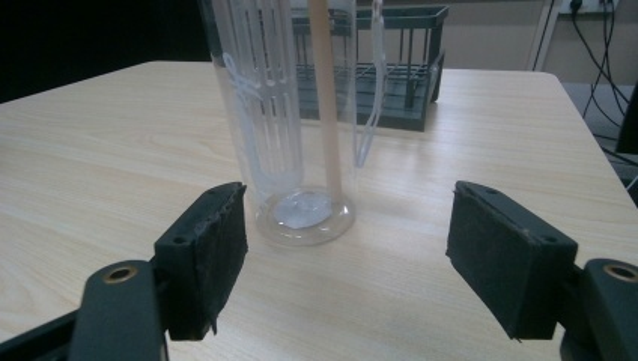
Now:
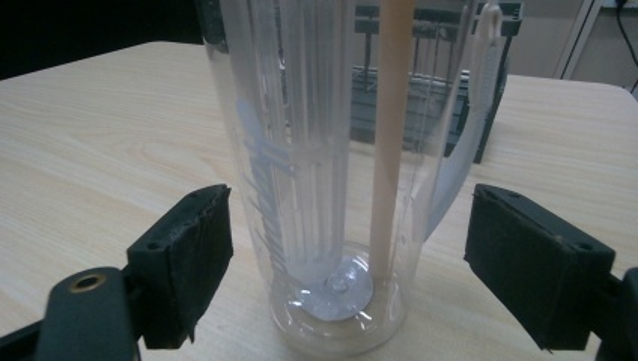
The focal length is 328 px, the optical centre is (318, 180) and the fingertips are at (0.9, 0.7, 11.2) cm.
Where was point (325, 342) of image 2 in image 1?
[297, 240]
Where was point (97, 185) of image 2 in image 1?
[116, 165]
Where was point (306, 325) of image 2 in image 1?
[283, 234]
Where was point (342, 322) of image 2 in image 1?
[308, 228]
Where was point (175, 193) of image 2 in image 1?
[181, 165]
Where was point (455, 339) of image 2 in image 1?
[389, 233]
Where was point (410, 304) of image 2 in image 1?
[356, 215]
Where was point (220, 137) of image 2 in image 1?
[215, 127]
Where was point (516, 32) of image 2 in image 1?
[435, 24]
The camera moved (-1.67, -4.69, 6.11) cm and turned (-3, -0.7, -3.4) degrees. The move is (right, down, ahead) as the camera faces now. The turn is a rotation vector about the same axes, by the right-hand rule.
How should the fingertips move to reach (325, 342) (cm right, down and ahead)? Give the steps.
In image 1: (297, 240)
Lens distortion: small
Without the rotation = (297, 240) rotated by (3, 0.7, 3.4) degrees = (298, 221)
Shift in y = 221 - 342 = -121 px
Pixels from centre = 221 - 180 = 41 px
Depth = (focal length * move down - pixels from centre * move ahead) / shift = (328 * (-4.69) - 41 * 6.11) / (-121) = (-1538.32 - 250.51) / (-121) = -1788.83 / (-121) = 14.8 cm
Right of the camera = (x - centre x) * depth / focal length = (325 - 318) * 14.8 / 328 = 0.3 cm
Down from the camera = (y - centre y) * depth / focal length = (342 - 180) * 14.8 / 328 = 7.3 cm
Offset = (right, down, depth) - fingertips = (0.3, 7.3, 14.8) - (0.9, 0.7, 11.2) = (-0.6, 6.6, 3.6) cm
Would the fingertips close on that exact spot? no
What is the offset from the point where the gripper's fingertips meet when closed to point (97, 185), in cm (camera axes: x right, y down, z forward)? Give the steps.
In image 1: (116, 165)
Lens distortion: small
Without the rotation = (116, 165) rotated by (3, 0.7, 3.4) degrees = (122, 136)
Shift in y = 136 - 185 = -49 px
Pixels from centre = 136 - 180 = -44 px
Depth = (focal length * move down - pixels from centre * move ahead) / shift = (328 * (-4.69) - (-44) * 6.11) / (-49) = (-1538.32 - (-268.84)) / (-49) = -1269.48 / (-49) = 25.9 cm
Right of the camera = (x - centre x) * depth / focal length = (97 - 318) * 25.9 / 328 = -17.5 cm
Down from the camera = (y - centre y) * depth / focal length = (185 - 180) * 25.9 / 328 = 0.4 cm
Offset = (right, down, depth) - fingertips = (-17.5, 0.4, 25.9) - (0.9, 0.7, 11.2) = (-18.4, -0.3, 14.7) cm
Would the fingertips close on that exact spot? no
